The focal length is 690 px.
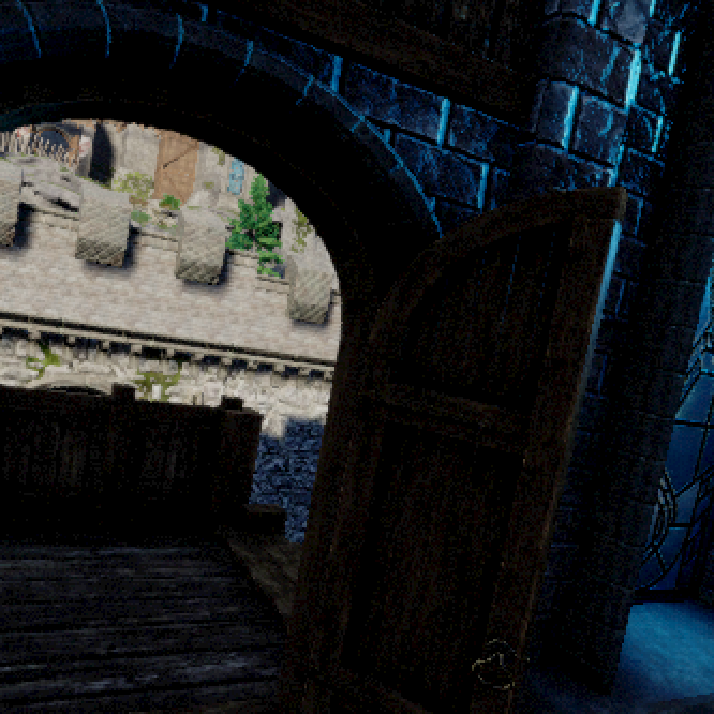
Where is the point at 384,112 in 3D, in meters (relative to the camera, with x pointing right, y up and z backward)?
(0.11, 0.90, -2.61)

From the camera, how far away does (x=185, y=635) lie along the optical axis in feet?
13.7

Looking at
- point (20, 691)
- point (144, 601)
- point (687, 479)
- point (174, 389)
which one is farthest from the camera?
point (174, 389)

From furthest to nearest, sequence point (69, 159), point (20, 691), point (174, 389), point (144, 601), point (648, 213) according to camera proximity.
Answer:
1. point (69, 159)
2. point (174, 389)
3. point (144, 601)
4. point (20, 691)
5. point (648, 213)

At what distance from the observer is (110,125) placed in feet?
221

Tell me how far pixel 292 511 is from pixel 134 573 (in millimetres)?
21687

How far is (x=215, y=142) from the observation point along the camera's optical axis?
8.78ft

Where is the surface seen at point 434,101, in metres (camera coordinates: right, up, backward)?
(0.30, 0.97, -2.69)

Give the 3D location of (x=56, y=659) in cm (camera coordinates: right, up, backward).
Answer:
(-163, -165, -368)

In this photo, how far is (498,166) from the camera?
2.86 m

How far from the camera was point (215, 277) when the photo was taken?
75.1 feet

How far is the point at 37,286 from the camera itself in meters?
20.9

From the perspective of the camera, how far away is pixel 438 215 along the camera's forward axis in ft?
9.07

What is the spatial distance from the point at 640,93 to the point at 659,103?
128 mm

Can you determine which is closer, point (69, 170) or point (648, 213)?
point (648, 213)

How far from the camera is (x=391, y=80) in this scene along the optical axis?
2.60 metres

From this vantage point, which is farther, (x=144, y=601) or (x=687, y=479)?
(x=144, y=601)

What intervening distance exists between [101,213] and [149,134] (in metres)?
49.3

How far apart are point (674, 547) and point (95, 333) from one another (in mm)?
20558

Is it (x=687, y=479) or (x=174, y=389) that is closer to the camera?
(x=687, y=479)

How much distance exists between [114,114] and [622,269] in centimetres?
220

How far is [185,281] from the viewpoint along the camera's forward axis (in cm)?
2282

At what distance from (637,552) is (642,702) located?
0.73 m
